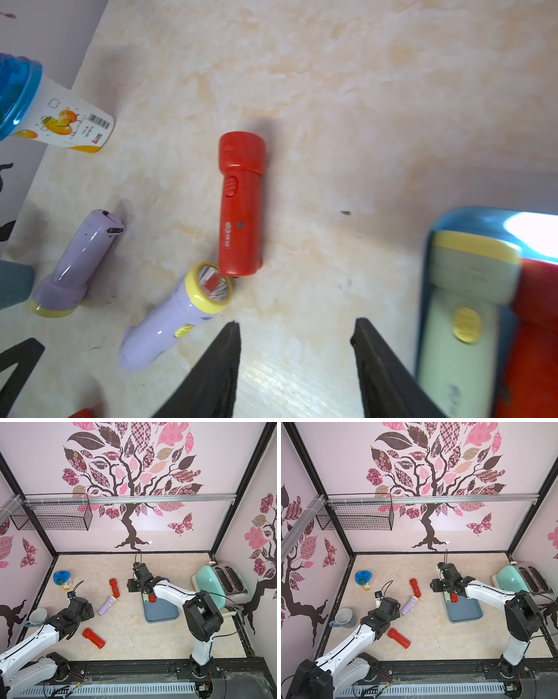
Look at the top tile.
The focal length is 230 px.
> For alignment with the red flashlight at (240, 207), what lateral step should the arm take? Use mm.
53 millimetres left
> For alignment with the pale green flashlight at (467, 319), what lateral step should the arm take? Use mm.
97 millimetres right
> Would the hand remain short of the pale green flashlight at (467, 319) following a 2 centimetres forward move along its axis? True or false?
true
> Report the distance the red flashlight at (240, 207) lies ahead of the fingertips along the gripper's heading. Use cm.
roughly 12.6 centimetres
